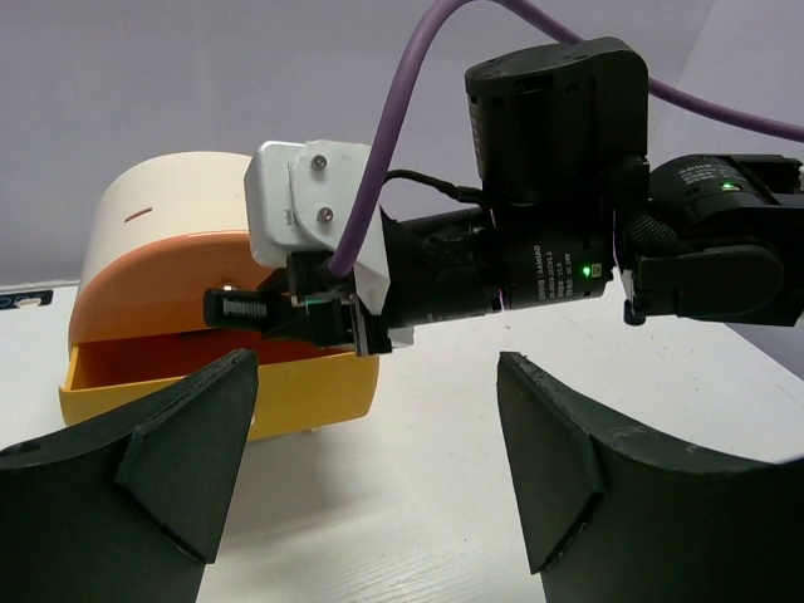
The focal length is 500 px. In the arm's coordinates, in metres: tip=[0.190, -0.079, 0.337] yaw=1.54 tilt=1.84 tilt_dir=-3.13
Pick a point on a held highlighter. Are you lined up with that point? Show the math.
Held highlighter: at (253, 308)
Where the gripper would land, going straight down: below the image
Gap right in the image ≈ -0.070 m
Gap up in the image ≈ 0.136 m
Image right, in the arm's axes = (cos(yaw), sin(yaw)) = (cos(1.54), sin(1.54)) = (0.031, 1.000)
Image up, in the arm's axes = (-sin(yaw), cos(yaw)) = (-1.000, 0.031)
Move = gap right × image right + gap up × image up = -0.070 × (0.031, 1.000) + 0.136 × (-1.000, 0.031) = (-0.138, -0.066) m
Goal = tip + move = (0.190, -0.079) + (-0.138, -0.066) = (0.052, -0.145) m
Distance to move = √((-0.138)² + (-0.066)²) = 0.153 m
Lined up (within 0.02 m)? 0.153 ≥ 0.02, so no
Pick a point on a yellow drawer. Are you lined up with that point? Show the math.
Yellow drawer: at (295, 396)
Where the gripper would land, going straight down: below the image
Gap right in the image ≈ -0.044 m
Gap up in the image ≈ 0.160 m
Image right, in the arm's axes = (cos(yaw), sin(yaw)) = (cos(1.54), sin(1.54)) = (0.031, 1.000)
Image up, in the arm's axes = (-sin(yaw), cos(yaw)) = (-1.000, 0.031)
Move = gap right × image right + gap up × image up = -0.044 × (0.031, 1.000) + 0.160 × (-1.000, 0.031) = (-0.161, -0.039) m
Goal = tip + move = (0.190, -0.079) + (-0.161, -0.039) = (0.029, -0.118) m
Distance to move = √((-0.161)² + (-0.039)²) = 0.166 m
Lined up (within 0.02 m)? 0.166 ≥ 0.02, so no
